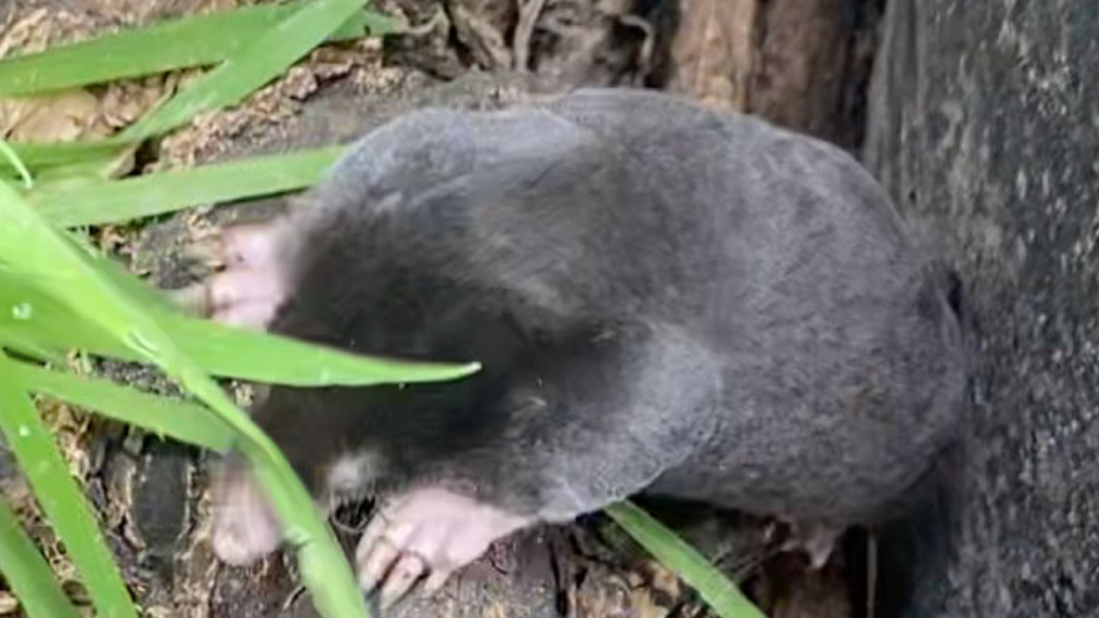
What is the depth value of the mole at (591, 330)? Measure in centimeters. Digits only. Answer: 39.6
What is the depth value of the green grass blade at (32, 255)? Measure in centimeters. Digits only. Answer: 30.8
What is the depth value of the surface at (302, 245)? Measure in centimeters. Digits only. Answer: 39.4
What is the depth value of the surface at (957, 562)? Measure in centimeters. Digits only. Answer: 45.3
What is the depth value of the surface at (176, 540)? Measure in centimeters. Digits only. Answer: 38.7
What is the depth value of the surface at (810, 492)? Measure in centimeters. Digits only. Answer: 44.3
